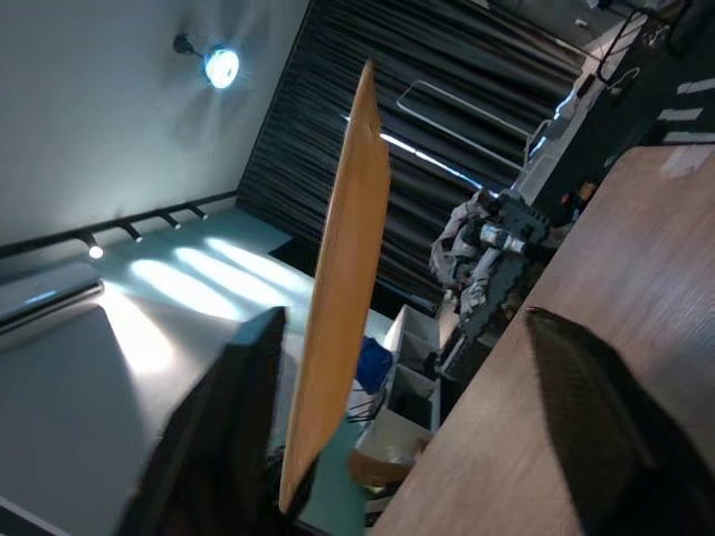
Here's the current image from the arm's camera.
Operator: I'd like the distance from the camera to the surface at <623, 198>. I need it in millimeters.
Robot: ~427 millimeters
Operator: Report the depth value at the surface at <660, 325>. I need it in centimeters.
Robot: ~27.4 centimeters
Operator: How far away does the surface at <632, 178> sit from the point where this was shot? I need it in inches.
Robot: ~17.0 inches
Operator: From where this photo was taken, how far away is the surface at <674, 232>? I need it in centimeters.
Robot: ~31.6 centimeters
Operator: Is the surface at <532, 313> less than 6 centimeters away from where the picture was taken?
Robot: No
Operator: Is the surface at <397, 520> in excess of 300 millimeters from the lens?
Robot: Yes
